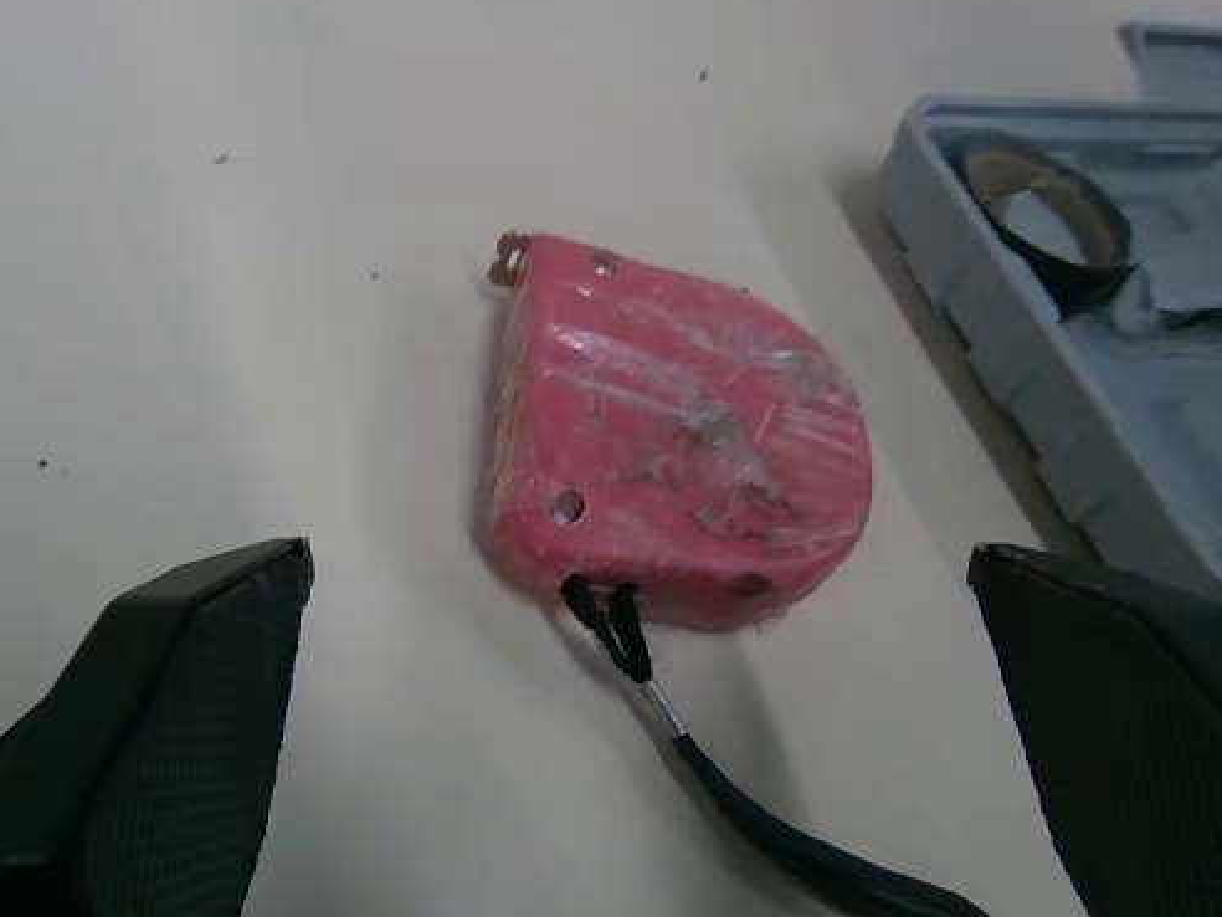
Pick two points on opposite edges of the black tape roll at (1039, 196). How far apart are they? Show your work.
Physical size ~ 4.1 cm
Edge pixels: (991, 134), (1114, 294)
Size in pixels = sqrt((1114 - 991)**2 + (294 - 134)**2) = 202 px
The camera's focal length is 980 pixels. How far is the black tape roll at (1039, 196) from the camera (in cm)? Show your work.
Distance from the camera = focal length * physical size / size in pixels = 980 * 4.1 / 202 = 19.9 cm
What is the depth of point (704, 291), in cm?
15.6
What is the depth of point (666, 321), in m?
0.150
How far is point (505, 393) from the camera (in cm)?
14.2
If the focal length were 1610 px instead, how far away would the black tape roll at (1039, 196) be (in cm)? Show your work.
Distance from the camera = focal length * physical size / size in pixels = 1610 * 4.1 / 202 = 32.7 cm
